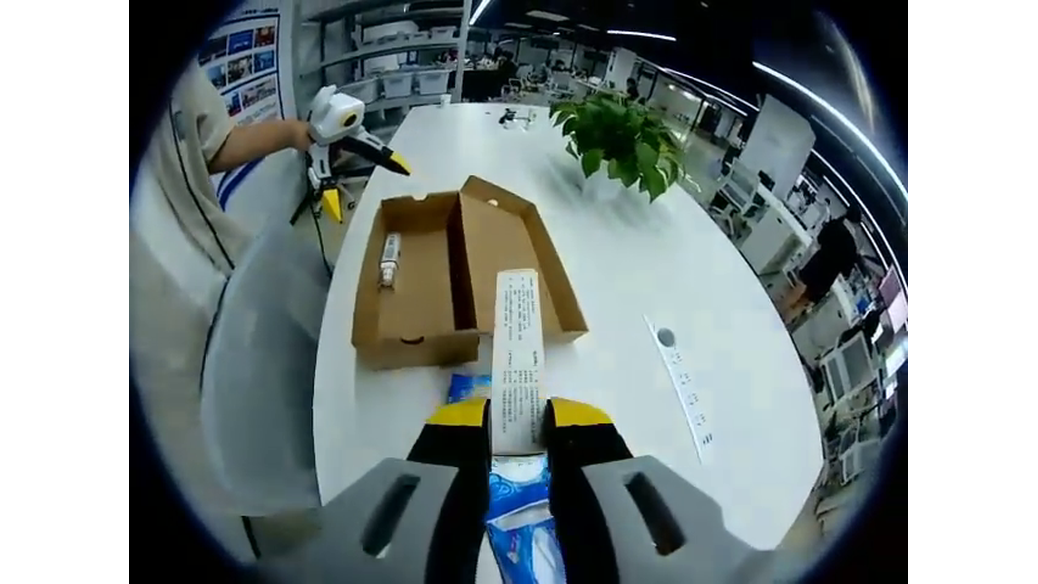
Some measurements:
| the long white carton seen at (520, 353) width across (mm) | 27 |
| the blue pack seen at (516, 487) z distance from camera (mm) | 220 |
